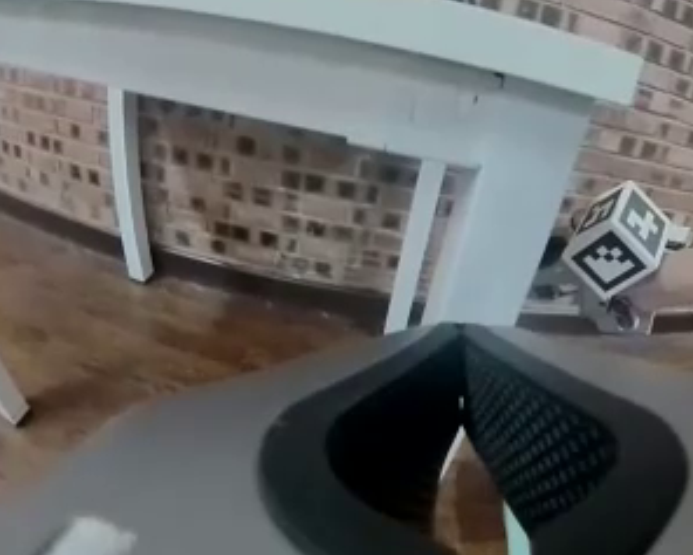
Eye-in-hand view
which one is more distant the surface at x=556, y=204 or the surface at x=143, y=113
The surface at x=143, y=113.
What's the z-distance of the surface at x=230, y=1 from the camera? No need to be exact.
12 cm.
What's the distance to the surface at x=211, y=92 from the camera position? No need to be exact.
17 cm.
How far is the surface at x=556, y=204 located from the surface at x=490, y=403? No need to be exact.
12 cm.
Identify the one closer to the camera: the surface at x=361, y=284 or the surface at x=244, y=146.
The surface at x=244, y=146.
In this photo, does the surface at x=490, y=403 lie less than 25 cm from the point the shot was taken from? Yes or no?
Yes.
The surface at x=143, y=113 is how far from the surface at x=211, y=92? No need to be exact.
83 cm.
